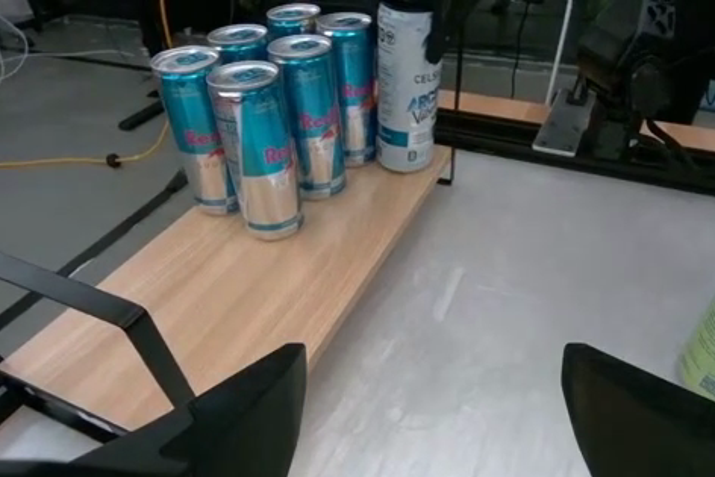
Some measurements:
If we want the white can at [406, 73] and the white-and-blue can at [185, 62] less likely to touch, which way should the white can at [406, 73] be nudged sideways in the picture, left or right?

right

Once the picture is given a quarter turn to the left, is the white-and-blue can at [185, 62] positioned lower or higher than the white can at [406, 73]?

lower

